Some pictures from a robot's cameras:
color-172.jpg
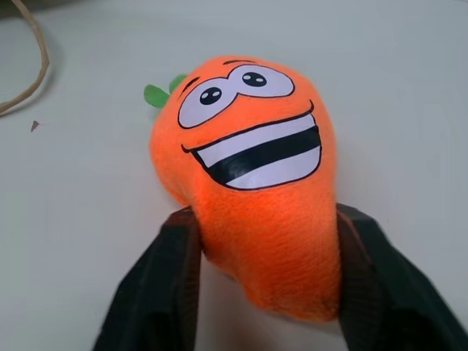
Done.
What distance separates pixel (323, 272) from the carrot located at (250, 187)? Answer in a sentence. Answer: Measured in 3D, the distance from pixel (323, 272) to the carrot located at (250, 187) is 3 cm.
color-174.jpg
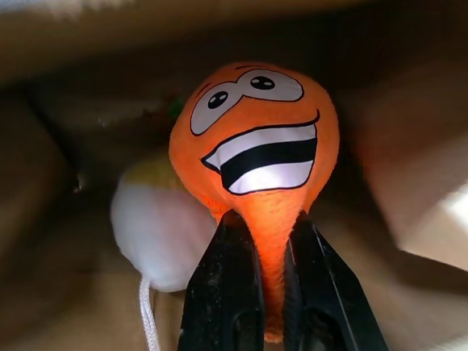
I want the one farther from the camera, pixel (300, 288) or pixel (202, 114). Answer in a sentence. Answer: Checking pixel (300, 288) against pixel (202, 114), the farther from the camera turns out to be pixel (202, 114).
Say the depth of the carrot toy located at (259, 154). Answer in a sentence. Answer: In camera coordinates, the carrot toy located at (259, 154) has a depth of 8 cm.
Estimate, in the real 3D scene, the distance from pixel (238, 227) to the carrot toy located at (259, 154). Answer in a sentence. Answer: The segment joining pixel (238, 227) and the carrot toy located at (259, 154) has a length of 2 cm.
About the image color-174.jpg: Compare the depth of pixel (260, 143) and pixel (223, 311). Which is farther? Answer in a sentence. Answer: Of the two, pixel (260, 143) and pixel (223, 311), the farther is pixel (260, 143).
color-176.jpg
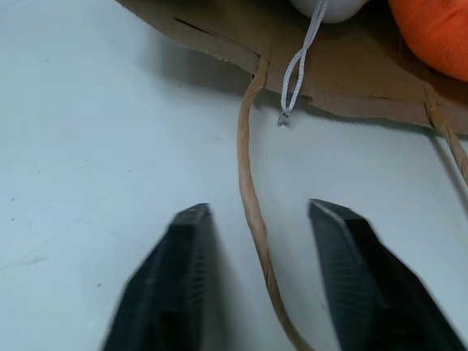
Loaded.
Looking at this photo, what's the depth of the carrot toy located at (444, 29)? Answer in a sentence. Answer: The distance between the lens and the carrot toy located at (444, 29) is 12 cm.
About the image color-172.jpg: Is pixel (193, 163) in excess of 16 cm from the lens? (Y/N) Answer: N.
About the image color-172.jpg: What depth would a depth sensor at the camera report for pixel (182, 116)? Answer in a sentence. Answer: The distance between the camera and pixel (182, 116) comes out to 11 cm.
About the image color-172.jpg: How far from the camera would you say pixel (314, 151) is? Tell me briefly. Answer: From the lens, pixel (314, 151) is about 9 cm away.
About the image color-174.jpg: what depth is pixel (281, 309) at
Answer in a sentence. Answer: Relative to the camera, pixel (281, 309) sits at a depth of 7 cm.
